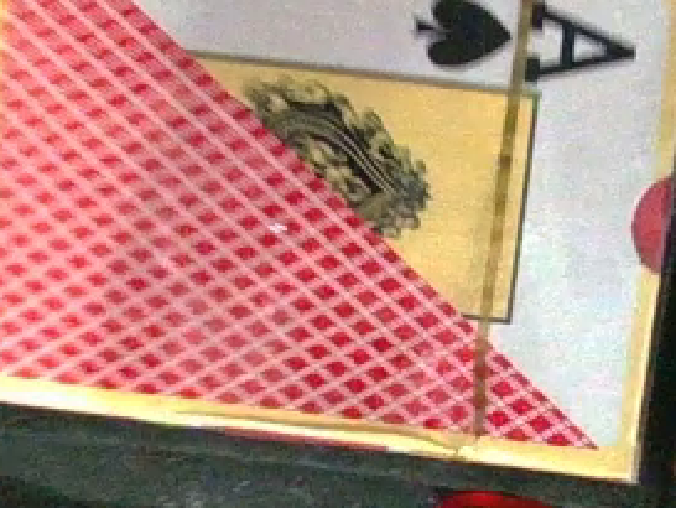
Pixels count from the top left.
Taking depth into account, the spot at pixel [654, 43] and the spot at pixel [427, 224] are 3.6 cm apart.
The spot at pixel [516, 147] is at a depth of 12.1 cm.
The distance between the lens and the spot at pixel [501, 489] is 12.6 cm.
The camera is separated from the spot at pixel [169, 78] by 12.0 cm.
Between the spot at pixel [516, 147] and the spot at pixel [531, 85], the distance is 0.8 cm.
